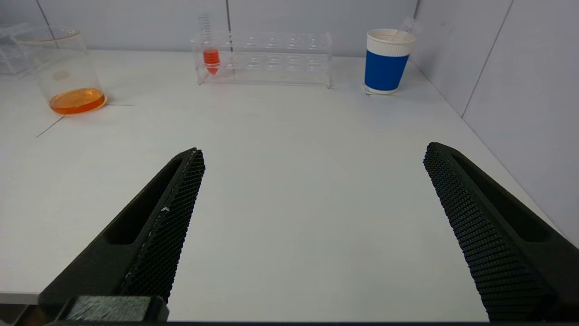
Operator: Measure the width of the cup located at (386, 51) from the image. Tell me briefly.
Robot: 2.5 inches or so.
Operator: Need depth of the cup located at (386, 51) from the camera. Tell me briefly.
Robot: The cup located at (386, 51) sits about 17.9 inches away.
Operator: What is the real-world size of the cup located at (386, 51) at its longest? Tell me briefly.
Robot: I'd guess 4.3 inches.
